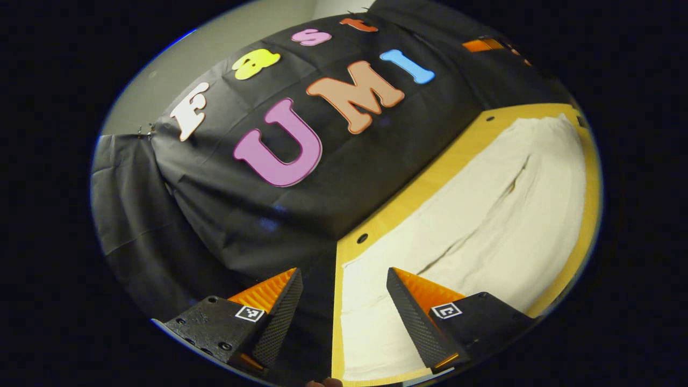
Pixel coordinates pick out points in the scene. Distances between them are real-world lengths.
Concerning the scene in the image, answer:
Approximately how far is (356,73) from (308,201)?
2.199ft

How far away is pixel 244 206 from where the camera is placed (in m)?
0.641

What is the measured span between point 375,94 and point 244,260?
1.001 meters

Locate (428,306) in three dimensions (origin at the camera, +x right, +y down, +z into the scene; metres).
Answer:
(0.050, 0.073, 0.072)

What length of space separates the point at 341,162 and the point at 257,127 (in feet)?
1.271

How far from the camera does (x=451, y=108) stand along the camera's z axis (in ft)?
2.078

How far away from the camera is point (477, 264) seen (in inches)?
8.01

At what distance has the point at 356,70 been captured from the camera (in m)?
0.558

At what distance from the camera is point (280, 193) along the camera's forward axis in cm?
66.8

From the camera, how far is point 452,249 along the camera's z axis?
0.279 m

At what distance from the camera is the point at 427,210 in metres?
0.485

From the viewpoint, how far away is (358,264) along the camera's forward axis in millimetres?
514

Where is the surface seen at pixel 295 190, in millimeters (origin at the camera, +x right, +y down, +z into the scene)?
(-193, -29, 675)

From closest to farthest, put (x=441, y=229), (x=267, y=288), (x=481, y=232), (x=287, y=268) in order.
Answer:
(x=267, y=288) < (x=481, y=232) < (x=441, y=229) < (x=287, y=268)

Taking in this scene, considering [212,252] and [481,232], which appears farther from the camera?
[212,252]

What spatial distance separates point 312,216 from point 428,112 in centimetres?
75.4

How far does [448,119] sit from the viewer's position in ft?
2.144

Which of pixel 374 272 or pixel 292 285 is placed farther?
pixel 374 272

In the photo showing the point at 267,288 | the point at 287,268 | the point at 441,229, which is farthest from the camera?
the point at 287,268

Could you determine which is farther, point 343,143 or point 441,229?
point 343,143

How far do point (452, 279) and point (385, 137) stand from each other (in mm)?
616

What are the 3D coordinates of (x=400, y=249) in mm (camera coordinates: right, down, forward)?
(153, 160, 429)

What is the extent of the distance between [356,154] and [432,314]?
25.63 inches
